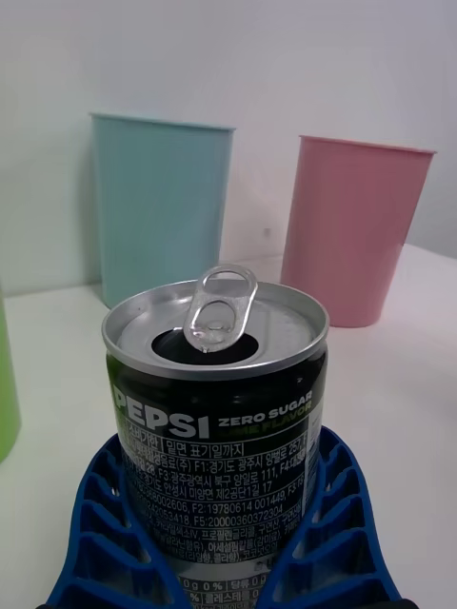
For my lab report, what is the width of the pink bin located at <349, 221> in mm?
147

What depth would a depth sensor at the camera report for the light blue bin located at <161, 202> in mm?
395

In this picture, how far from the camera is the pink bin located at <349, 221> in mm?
438

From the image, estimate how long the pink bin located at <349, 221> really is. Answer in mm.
222

